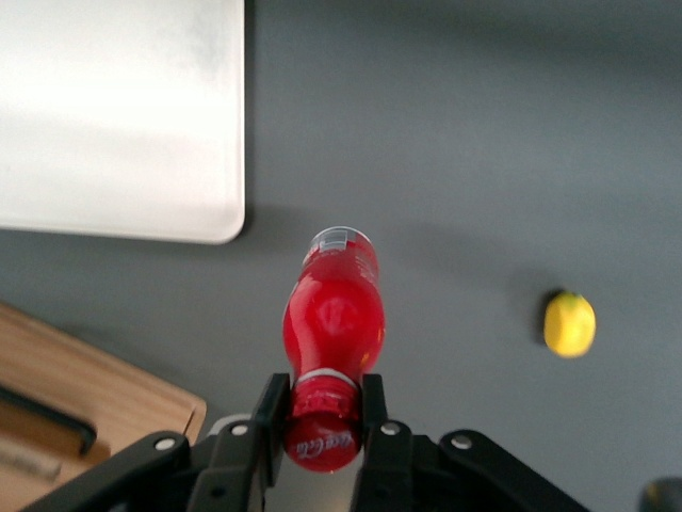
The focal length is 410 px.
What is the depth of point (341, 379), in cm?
14.5
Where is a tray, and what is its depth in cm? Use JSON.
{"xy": [117, 117], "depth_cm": 40.3}
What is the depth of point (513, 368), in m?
0.55
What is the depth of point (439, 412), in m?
0.57
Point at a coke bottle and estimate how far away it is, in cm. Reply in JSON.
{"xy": [333, 320], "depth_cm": 17.8}
